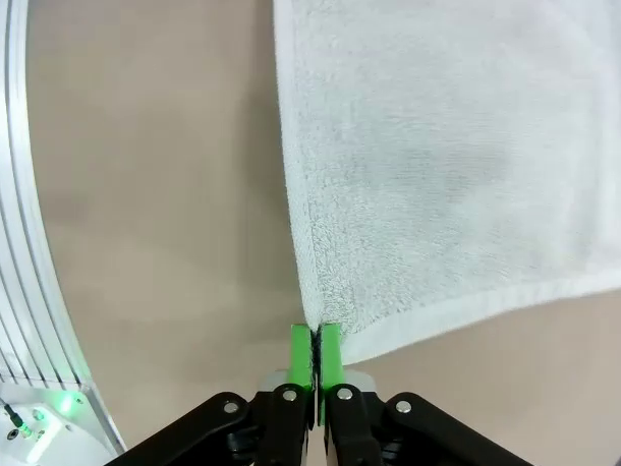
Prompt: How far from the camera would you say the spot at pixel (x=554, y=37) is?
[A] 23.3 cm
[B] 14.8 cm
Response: [B] 14.8 cm

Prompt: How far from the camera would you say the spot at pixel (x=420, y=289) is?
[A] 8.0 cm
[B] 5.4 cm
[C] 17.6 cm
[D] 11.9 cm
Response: [C] 17.6 cm

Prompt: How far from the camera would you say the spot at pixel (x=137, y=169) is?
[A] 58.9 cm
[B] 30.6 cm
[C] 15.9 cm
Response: [C] 15.9 cm

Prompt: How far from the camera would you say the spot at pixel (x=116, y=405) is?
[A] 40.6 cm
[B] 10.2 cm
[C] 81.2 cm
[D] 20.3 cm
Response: [D] 20.3 cm

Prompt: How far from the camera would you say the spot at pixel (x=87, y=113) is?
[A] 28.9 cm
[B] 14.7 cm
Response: [B] 14.7 cm

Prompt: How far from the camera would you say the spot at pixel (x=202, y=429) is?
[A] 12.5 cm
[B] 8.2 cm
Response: [B] 8.2 cm

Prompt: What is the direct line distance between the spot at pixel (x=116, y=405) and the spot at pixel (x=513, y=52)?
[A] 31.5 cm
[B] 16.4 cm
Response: [A] 31.5 cm

